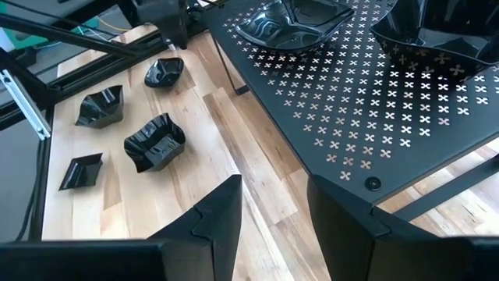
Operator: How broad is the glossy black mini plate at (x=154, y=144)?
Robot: Roughly 3.4 inches.
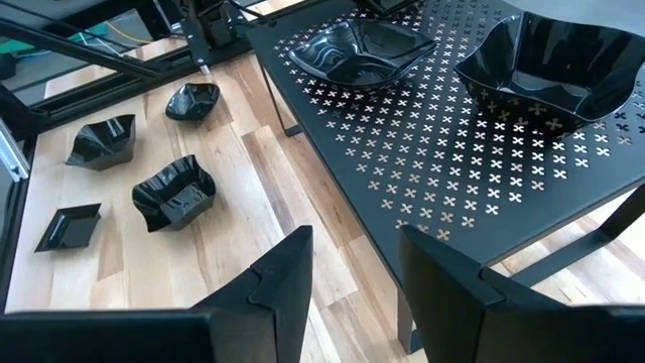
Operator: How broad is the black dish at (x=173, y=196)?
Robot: Roughly 3.4 inches.
